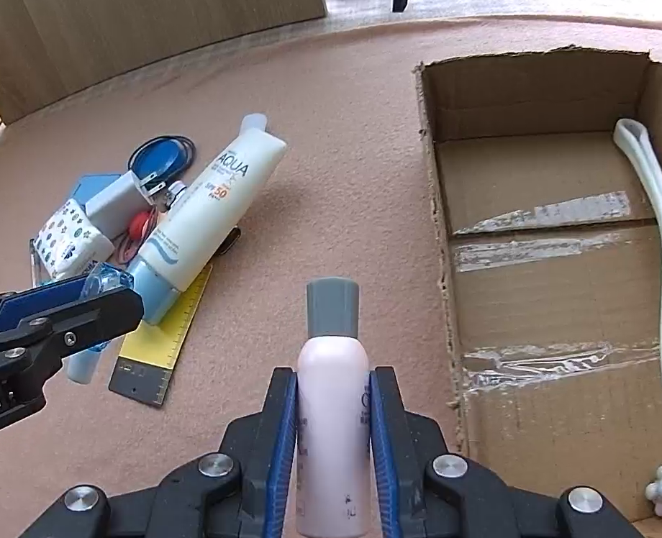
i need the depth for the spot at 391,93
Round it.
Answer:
33 cm
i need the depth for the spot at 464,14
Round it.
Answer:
38 cm
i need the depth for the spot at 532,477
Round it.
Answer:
17 cm
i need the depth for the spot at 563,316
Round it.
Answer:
20 cm
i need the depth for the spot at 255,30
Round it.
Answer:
45 cm
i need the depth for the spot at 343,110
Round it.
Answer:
33 cm
